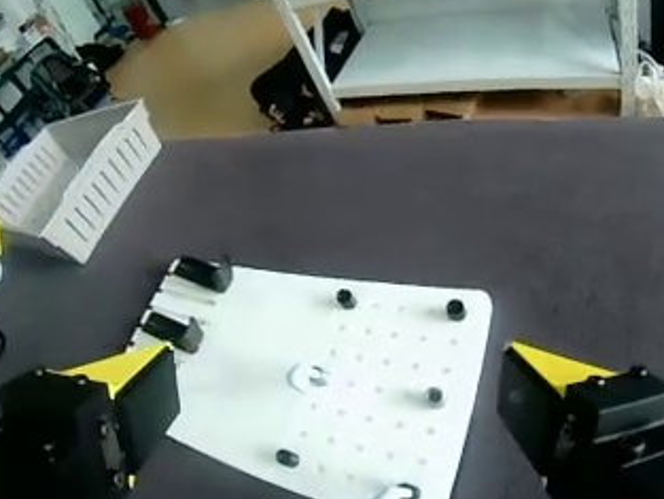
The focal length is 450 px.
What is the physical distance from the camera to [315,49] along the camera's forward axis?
63.39 inches

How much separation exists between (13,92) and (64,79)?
1.422 m

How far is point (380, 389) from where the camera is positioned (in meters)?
0.278

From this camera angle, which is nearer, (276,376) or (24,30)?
(276,376)

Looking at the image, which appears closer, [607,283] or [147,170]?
[607,283]

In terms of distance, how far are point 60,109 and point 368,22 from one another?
6.203 feet

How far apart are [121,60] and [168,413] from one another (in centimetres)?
489.5

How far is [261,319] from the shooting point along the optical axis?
347mm

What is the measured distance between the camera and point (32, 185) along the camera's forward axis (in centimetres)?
70.2

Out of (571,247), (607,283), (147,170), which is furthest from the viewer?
(147,170)

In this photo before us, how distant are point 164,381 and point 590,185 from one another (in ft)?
1.073

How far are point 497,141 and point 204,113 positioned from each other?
92.37 inches

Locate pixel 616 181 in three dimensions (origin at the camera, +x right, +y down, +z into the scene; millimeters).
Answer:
(222, -48, 298)

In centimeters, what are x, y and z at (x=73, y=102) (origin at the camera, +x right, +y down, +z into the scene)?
(-157.6, -83.2, 227.8)

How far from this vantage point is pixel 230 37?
3.084 metres

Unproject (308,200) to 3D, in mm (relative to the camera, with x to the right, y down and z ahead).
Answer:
(-22, -46, 420)

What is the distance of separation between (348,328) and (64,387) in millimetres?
250

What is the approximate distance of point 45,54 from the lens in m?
2.519

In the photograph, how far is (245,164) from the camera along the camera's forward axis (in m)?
0.497

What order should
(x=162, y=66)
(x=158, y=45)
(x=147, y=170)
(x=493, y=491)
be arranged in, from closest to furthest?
(x=493, y=491) < (x=147, y=170) < (x=162, y=66) < (x=158, y=45)

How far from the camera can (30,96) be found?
3.127 meters

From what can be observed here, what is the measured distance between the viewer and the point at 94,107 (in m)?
2.423

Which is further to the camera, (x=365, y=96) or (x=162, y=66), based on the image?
(x=162, y=66)
